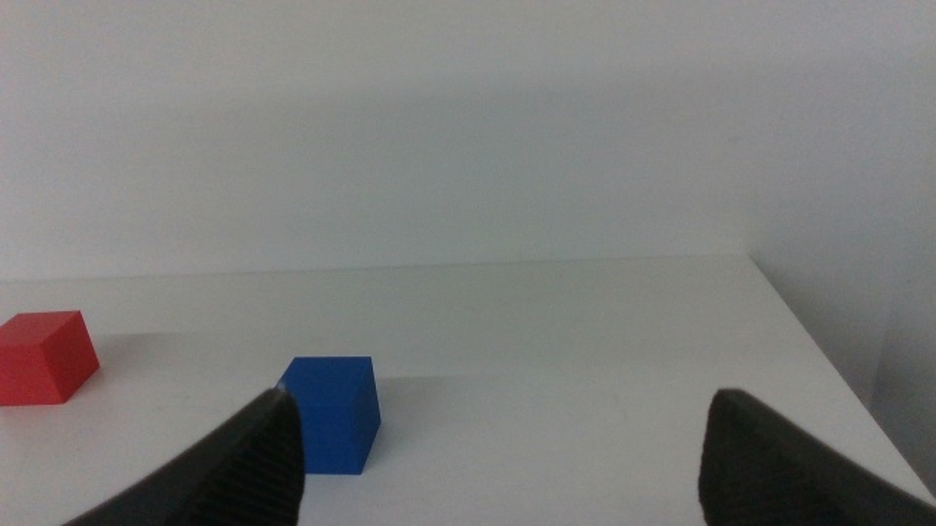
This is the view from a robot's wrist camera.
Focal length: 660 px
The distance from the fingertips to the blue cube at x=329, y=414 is 27 centimetres.
